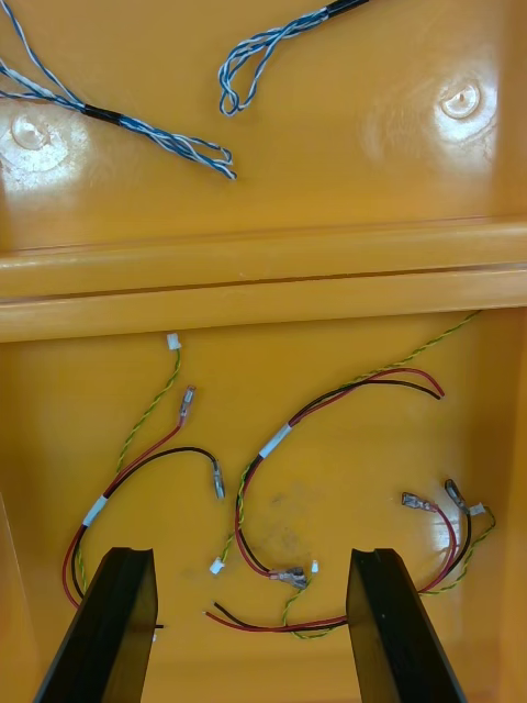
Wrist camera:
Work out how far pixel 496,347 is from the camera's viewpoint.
23.2 cm

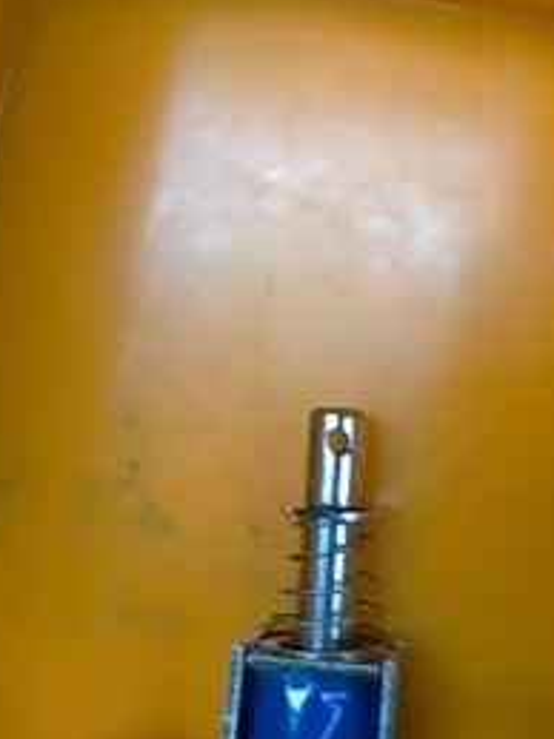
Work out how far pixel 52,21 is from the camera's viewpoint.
12.6 cm

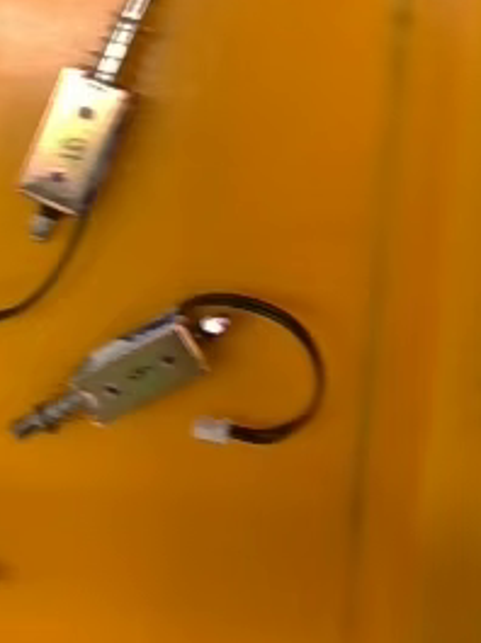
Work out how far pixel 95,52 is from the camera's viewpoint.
21.7 cm

